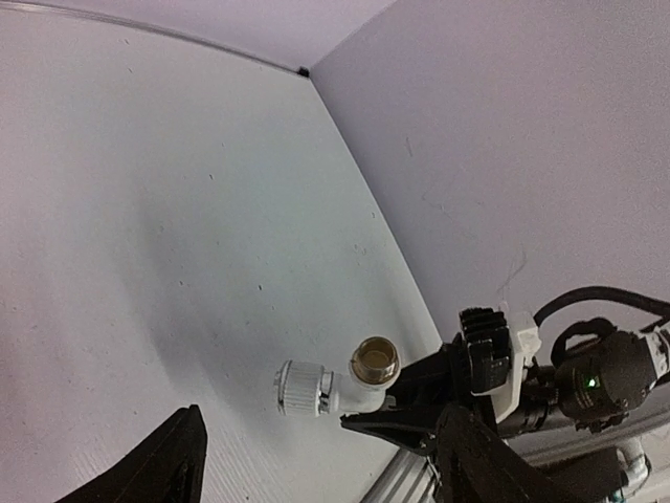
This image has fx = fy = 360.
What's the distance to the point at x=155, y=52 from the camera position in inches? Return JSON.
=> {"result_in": 16.4}
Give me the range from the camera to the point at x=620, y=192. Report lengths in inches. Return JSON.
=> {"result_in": 19.1}
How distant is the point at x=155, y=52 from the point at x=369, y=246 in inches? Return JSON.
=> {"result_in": 18.4}
